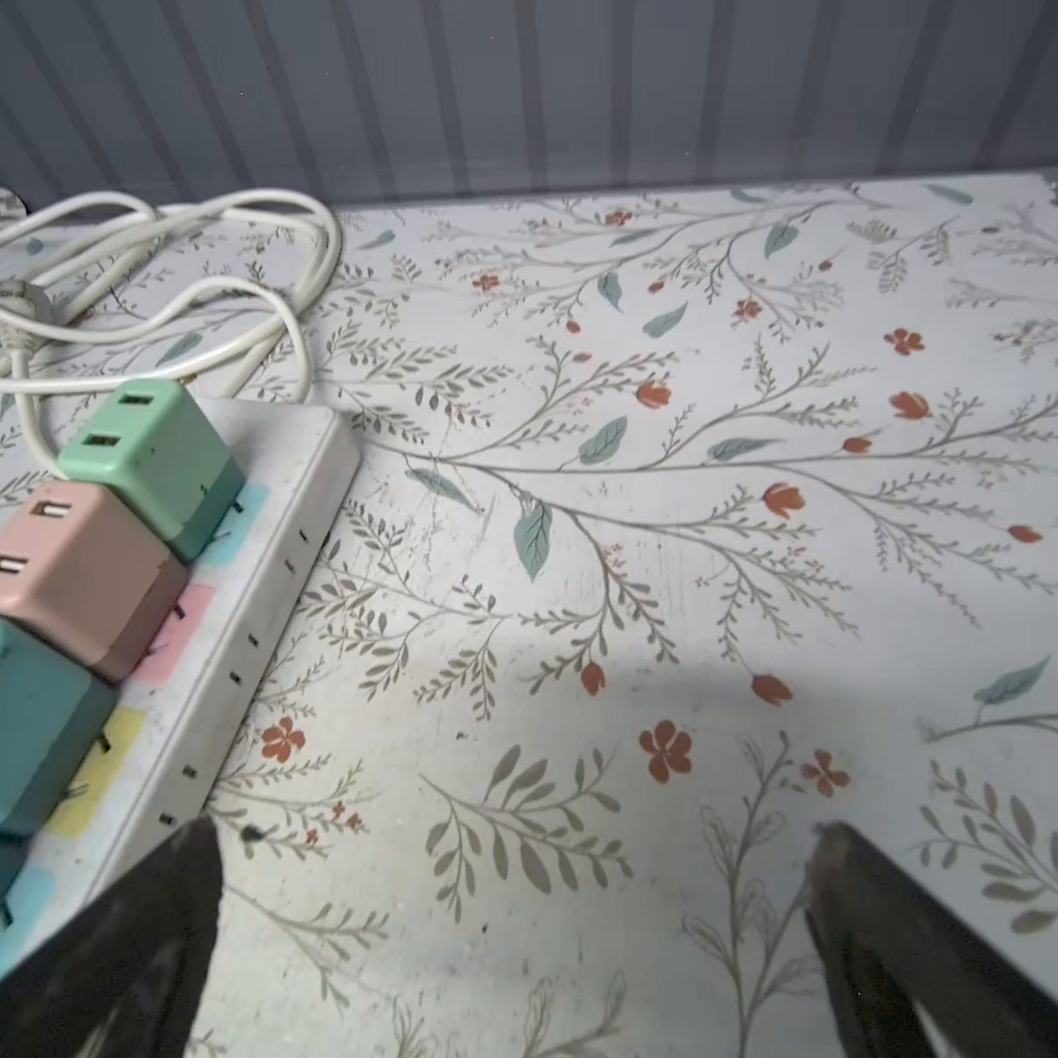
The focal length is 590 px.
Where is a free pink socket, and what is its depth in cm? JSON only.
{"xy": [75, 570], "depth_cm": 16.5}
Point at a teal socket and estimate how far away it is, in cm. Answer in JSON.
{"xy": [152, 450], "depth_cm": 18.5}
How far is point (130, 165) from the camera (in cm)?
45.9
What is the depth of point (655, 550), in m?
0.226
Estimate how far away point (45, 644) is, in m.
0.163
